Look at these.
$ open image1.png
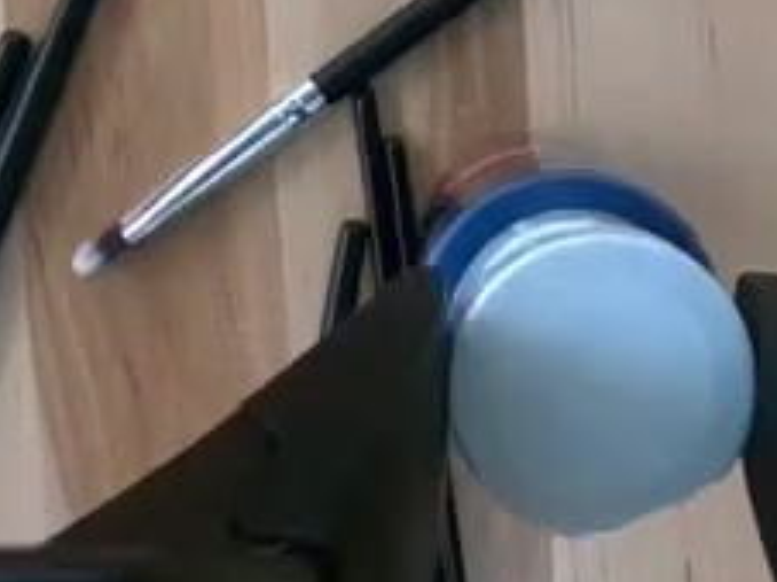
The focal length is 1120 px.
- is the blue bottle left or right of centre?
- Right.
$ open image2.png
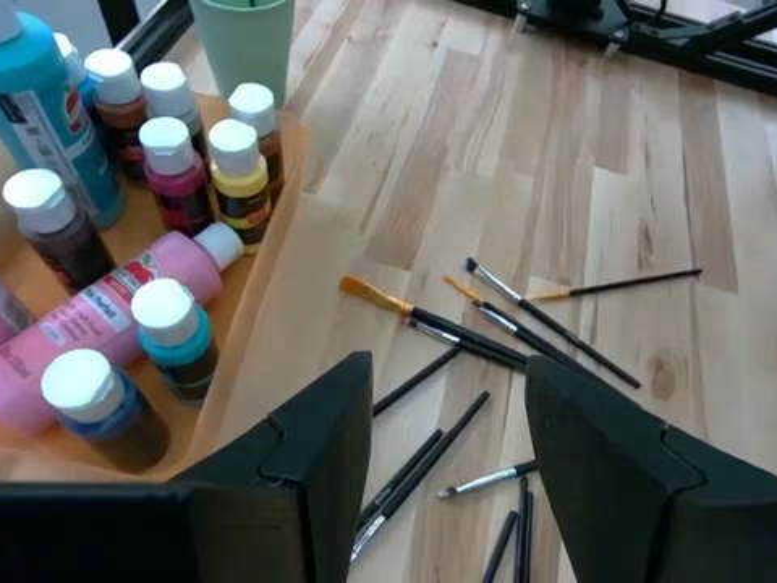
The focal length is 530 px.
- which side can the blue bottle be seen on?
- Left.
